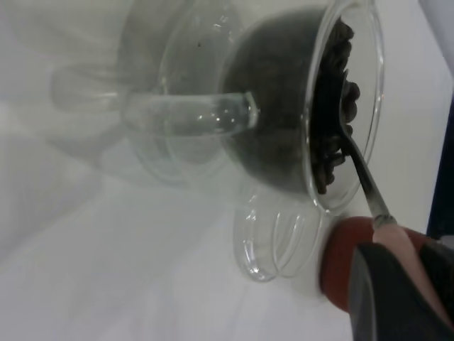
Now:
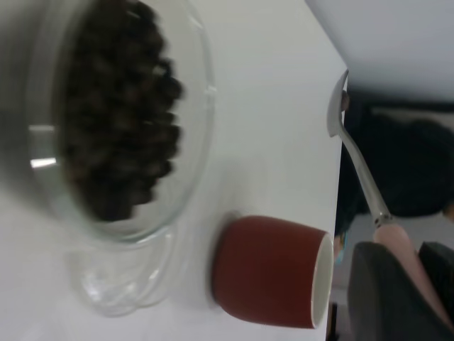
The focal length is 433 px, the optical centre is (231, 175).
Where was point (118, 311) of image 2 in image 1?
[262, 277]
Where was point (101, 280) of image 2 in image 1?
[255, 248]
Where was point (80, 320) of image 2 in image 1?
[240, 277]
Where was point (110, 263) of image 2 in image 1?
[262, 235]
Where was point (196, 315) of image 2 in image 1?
[312, 296]
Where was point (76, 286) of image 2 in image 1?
[240, 249]
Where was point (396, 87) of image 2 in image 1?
out of view
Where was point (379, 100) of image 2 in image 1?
out of view
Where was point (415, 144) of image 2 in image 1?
out of view
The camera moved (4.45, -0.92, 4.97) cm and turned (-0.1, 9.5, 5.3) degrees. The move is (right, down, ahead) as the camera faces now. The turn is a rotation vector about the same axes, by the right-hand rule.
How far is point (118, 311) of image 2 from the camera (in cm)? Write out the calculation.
Same point in image 1: (262, 277)
Lens distortion: small
Corrected for the turn = (262, 277) rotated by (0.1, -9.5, -5.3) degrees = (199, 276)
Parallax in x = 199 - 118 = 81 px
Pixels from centre = 199 - 231 = -32 px
Depth = (focal length * move right - pixels from centre * move ahead) / parallax = (433 * 4.45 - (-32) * 4.97) / 81 = (1926.85 - (-159.04)) / 81 = 2085.89 / 81 = 25.8 cm
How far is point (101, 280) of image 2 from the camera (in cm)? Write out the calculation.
Same point in image 1: (255, 248)
Lens distortion: small
Corrected for the turn = (255, 248) rotated by (0.1, -9.5, -5.3) degrees = (190, 248)
Parallax in x = 190 - 101 = 89 px
Pixels from centre = 190 - 231 = -41 px
Depth = (focal length * move right - pixels from centre * move ahead) / parallax = (433 * 4.45 - (-41) * 4.97) / 89 = (1926.85 - (-203.77)) / 89 = 2130.62 / 89 = 23.9 cm
